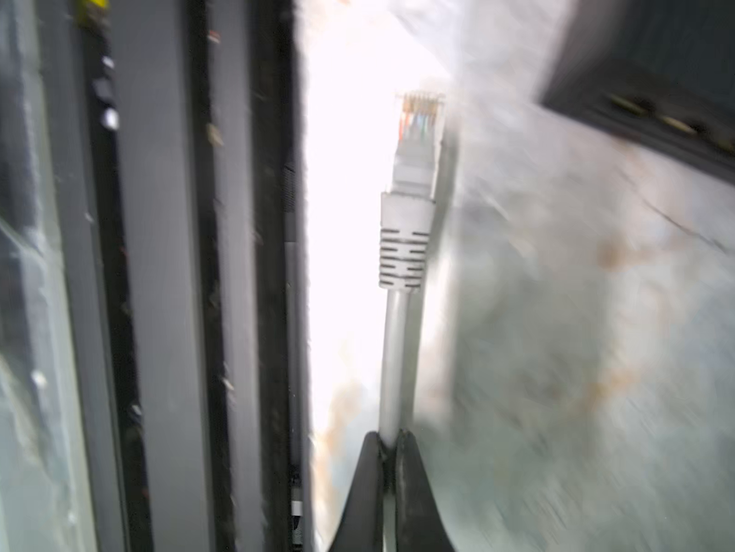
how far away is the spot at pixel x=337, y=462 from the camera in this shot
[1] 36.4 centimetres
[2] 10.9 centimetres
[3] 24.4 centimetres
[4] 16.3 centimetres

2

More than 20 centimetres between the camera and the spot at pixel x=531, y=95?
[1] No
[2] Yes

1

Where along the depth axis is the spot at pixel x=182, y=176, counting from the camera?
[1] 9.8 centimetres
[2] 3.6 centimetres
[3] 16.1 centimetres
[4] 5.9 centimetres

1

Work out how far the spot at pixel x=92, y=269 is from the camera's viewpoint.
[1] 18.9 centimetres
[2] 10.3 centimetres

2

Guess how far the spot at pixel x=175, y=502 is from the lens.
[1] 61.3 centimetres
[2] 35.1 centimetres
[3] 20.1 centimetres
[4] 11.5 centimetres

4

